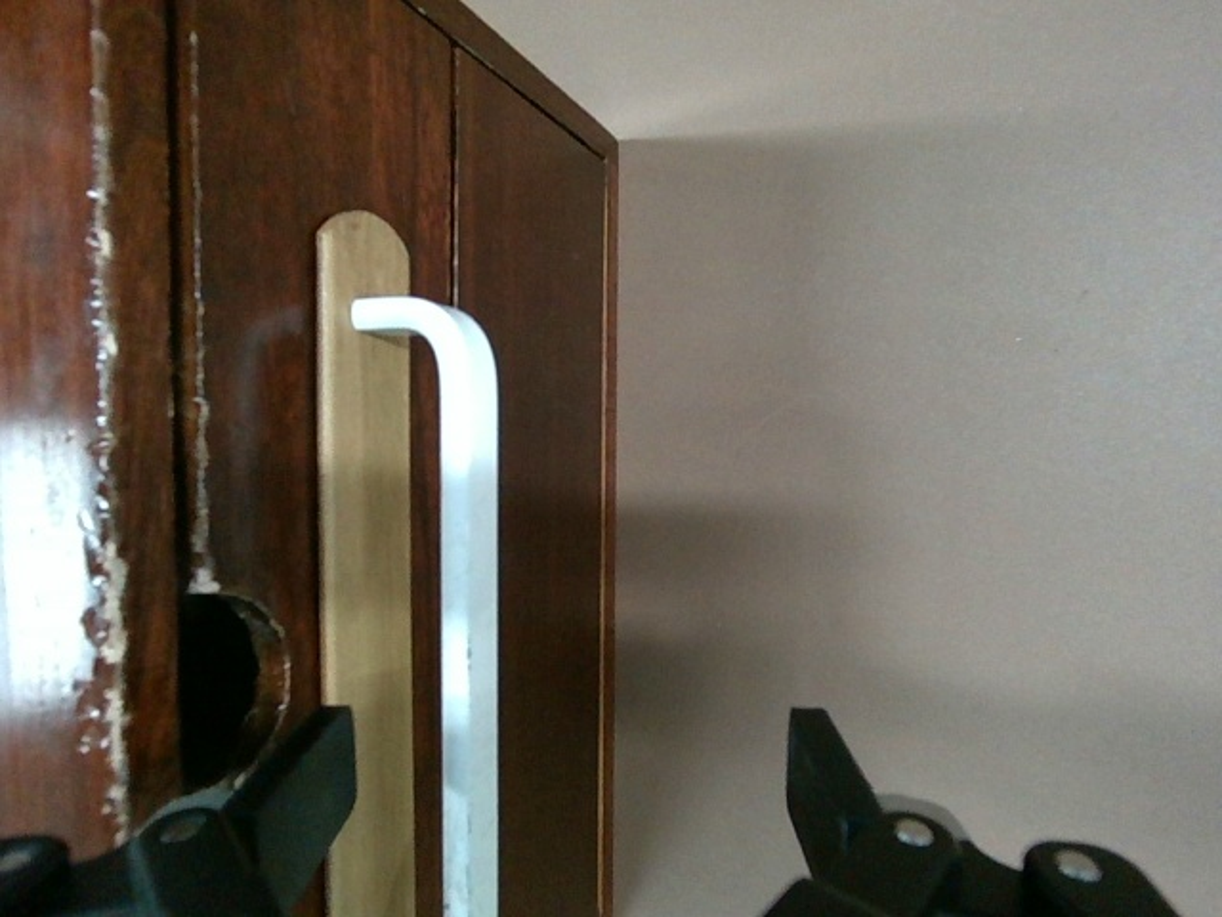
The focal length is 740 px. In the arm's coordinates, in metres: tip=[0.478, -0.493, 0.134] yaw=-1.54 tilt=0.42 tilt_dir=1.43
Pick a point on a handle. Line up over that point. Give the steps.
Handle: at (461, 344)
Where the gripper would land: (739, 613)
Offset right in the image ≈ -0.015 m
Offset up in the image ≈ 0.089 m
Image right, in the arm's axes = (cos(yaw), sin(yaw)) = (cos(-1.54), sin(-1.54)) = (0.031, -1.000)
Image up, in the arm's axes = (-sin(yaw), cos(yaw)) = (1.000, 0.031)
Move = offset right · image right + offset up · image up = -0.015 · (0.031, -1.000) + 0.089 · (1.000, 0.031) = (0.089, 0.018) m
Target = tip + move = (0.478, -0.493) + (0.089, 0.018) = (0.567, -0.475) m
Length of the move = √(0.089² + 0.018²) = 0.091 m
Already lined up (within 0.02 m)? 0.091 ≥ 0.02, so no
